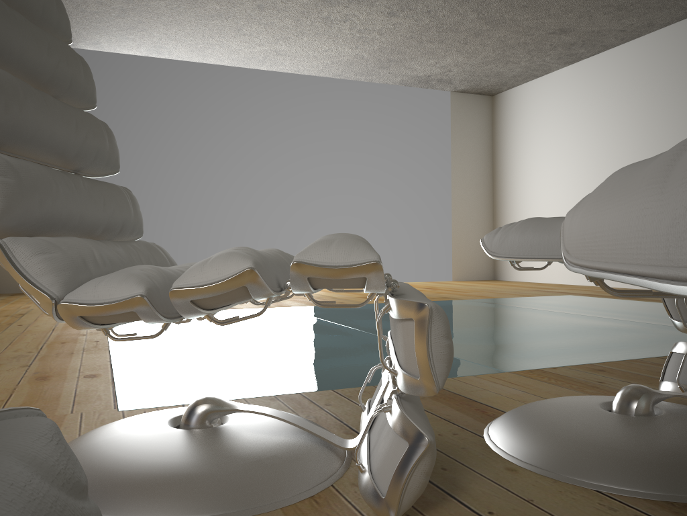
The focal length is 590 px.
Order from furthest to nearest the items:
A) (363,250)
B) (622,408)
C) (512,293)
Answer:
(512,293)
(622,408)
(363,250)

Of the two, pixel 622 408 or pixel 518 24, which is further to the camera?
pixel 518 24

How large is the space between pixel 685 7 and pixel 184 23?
4.37 meters

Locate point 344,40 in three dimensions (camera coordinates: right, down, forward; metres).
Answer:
(0.01, -1.95, 5.83)

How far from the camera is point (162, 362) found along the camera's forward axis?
2014 mm

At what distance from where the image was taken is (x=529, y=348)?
88.9 inches

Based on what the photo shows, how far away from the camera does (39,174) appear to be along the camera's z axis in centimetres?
92

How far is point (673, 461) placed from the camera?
36.4 inches

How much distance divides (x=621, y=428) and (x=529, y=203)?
6533mm

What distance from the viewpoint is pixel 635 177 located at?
0.37 meters

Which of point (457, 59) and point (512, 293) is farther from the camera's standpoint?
point (457, 59)

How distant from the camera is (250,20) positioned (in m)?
5.32

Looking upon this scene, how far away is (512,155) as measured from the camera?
757 centimetres

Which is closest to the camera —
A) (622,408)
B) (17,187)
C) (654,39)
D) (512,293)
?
(17,187)

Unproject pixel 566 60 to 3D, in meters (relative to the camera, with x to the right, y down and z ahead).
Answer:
(2.43, -1.95, 6.49)

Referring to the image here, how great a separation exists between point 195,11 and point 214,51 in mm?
1005

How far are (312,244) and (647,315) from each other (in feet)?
10.3

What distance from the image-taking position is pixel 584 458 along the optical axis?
3.17 feet

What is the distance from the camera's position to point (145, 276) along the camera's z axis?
2.81 ft

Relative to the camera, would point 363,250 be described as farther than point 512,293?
No

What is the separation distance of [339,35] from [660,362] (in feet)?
15.0

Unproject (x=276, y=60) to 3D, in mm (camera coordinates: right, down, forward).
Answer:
(-719, -1937, 6409)

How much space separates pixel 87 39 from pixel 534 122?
5.02m
